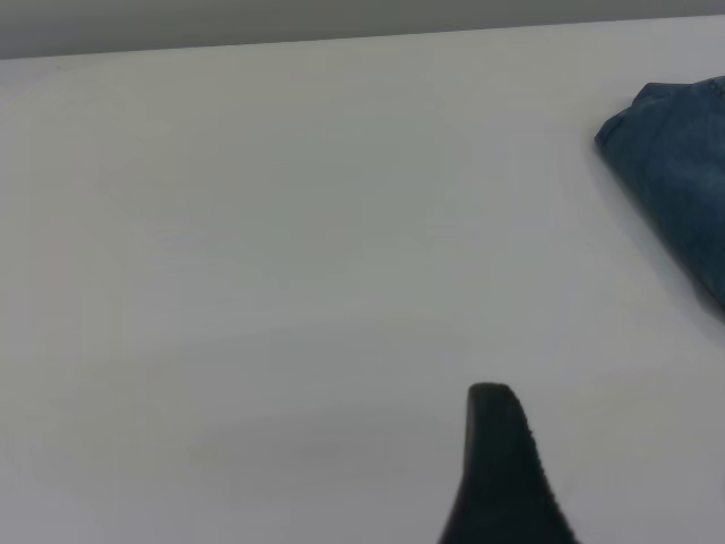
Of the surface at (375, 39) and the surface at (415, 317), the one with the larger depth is the surface at (375, 39).
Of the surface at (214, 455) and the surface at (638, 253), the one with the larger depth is the surface at (638, 253).
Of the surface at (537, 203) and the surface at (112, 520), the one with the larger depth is the surface at (537, 203).
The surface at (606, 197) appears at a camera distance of 58.6 cm.
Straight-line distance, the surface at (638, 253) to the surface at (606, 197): 6.1 cm.
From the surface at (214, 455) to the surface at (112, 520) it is 7.0 cm.
